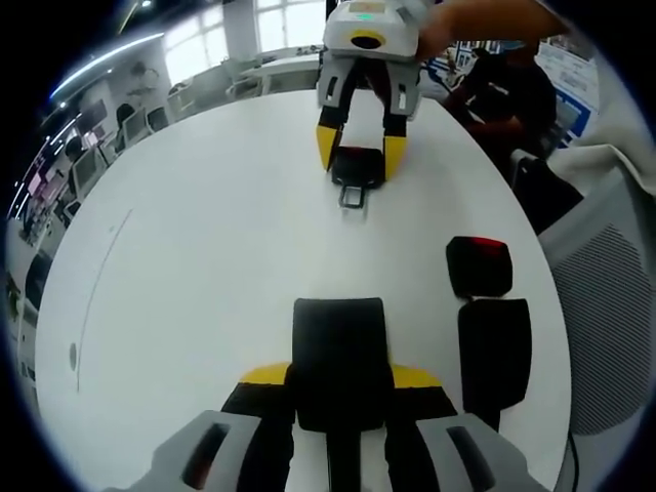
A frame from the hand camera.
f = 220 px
Prompt: Which is at less depth: the spot at (195, 100) or the spot at (238, 354)?
Response: spot at (238, 354)

Prompt: Compute the depth of the spot at (507, 241) in camera coordinates. Report lengths in mm. Number only.
Response: 170

Prompt: Need depth of the spot at (437, 276) from the camera. Report lengths in mm. Number only.
Response: 152

